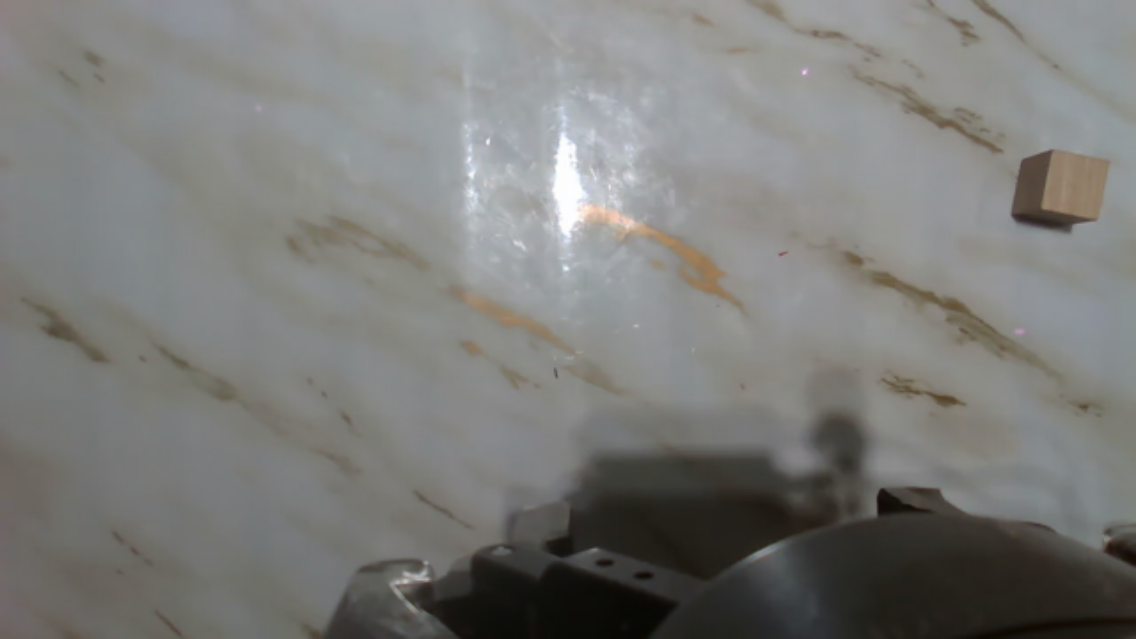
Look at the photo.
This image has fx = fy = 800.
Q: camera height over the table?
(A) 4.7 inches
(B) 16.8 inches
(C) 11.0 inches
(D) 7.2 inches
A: B
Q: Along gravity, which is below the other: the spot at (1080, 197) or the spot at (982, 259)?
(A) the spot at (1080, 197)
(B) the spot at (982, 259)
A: B
